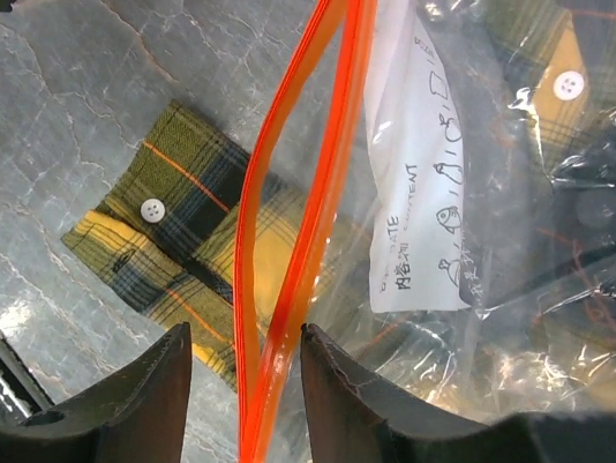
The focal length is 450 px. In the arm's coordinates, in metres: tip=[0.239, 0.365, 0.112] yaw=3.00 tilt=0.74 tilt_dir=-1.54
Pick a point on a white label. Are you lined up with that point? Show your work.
White label: pixel (415, 141)
Going straight down, the gripper lands at: (273, 282)
Error right in the image ≈ 0.057 m
Error up in the image ≈ 0.064 m
Image right, in the arm's axes = (cos(yaw), sin(yaw)) = (cos(3.00), sin(3.00)) = (-0.990, 0.141)
Image up, in the arm's axes = (-sin(yaw), cos(yaw)) = (-0.141, -0.990)
Move = error right · image right + error up · image up = 0.057 · (-0.990, 0.141) + 0.064 · (-0.141, -0.990) = (-0.065, -0.055) m
Goal = tip + move = (0.239, 0.365) + (-0.065, -0.055) = (0.174, 0.310) m
Distance to move = √((-0.065)² + (-0.055)²) = 0.085 m
Lined up (within 0.02 m)? 0.085 ≥ 0.02, so no
